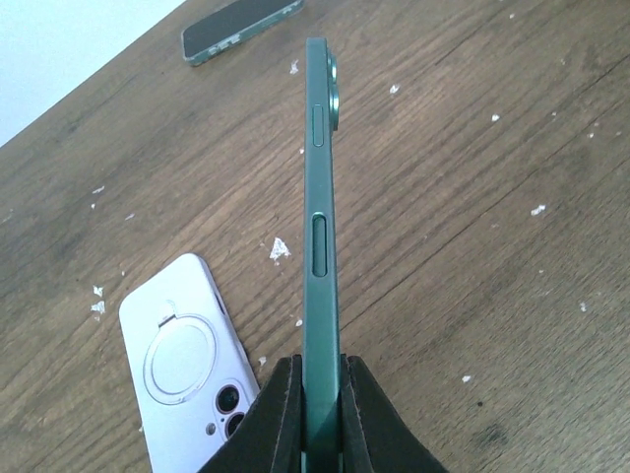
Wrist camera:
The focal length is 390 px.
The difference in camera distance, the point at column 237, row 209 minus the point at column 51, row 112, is -209 mm.
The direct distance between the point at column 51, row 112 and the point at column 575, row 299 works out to 627 mm.
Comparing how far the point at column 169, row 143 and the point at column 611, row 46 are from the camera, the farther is the point at column 169, row 143.
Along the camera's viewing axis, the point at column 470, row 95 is 282 mm out.
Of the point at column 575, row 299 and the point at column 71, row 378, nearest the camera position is the point at column 575, row 299.
